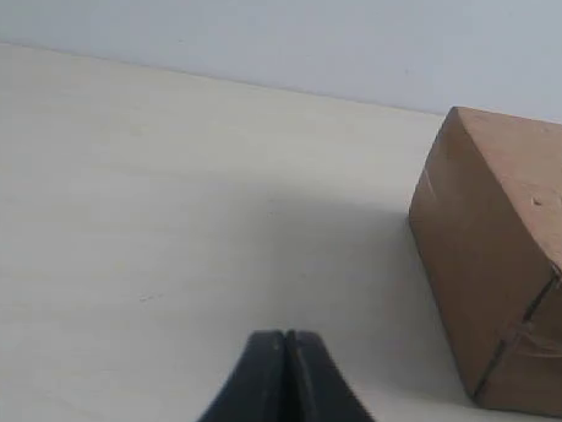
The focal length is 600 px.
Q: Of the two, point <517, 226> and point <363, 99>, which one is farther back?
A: Point <363, 99>
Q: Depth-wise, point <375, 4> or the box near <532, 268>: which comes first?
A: The box near <532, 268>
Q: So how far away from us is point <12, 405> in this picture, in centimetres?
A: Roughly 29.6cm
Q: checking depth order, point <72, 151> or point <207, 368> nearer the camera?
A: Point <207, 368>
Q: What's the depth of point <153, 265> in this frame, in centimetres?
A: Roughly 39.7cm
